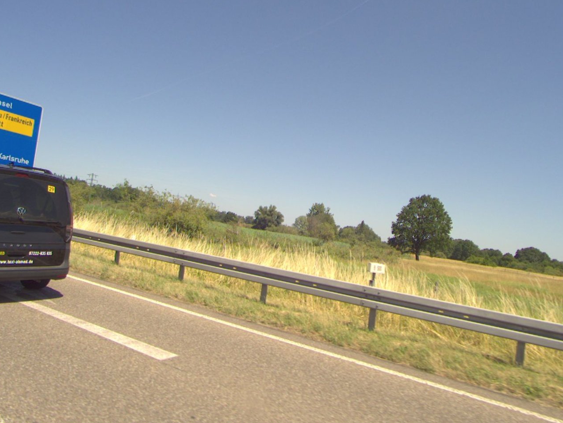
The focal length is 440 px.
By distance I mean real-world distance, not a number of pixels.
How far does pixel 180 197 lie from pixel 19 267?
39534 mm

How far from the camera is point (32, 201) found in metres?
5.79

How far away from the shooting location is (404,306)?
6.27 metres

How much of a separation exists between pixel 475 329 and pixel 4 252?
18.9 ft

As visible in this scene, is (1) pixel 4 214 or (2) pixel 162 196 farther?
(2) pixel 162 196

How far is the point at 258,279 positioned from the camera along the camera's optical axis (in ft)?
24.8

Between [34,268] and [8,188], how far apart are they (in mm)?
929

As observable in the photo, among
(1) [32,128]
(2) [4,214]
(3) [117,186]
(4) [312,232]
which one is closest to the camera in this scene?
(2) [4,214]

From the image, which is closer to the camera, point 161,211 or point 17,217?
point 17,217

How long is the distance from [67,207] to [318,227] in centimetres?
6740

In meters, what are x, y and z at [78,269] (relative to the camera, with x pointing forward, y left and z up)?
(5.54, 2.56, -0.71)

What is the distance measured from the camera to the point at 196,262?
8368mm

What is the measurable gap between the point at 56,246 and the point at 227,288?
4589mm

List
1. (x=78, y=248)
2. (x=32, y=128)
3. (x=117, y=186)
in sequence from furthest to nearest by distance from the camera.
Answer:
1. (x=117, y=186)
2. (x=32, y=128)
3. (x=78, y=248)

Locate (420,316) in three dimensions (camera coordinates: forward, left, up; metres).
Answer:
(6.07, -1.96, -1.42)

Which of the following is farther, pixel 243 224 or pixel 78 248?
pixel 243 224

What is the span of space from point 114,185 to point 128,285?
53935 millimetres

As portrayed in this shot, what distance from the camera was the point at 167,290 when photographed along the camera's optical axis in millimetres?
7795

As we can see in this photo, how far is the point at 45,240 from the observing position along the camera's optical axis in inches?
206

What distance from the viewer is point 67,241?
18.0ft

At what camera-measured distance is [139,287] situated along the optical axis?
26.3 ft

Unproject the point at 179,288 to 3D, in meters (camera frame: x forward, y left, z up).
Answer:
(7.92, 1.85, -1.34)

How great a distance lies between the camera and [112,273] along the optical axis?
28.7 feet
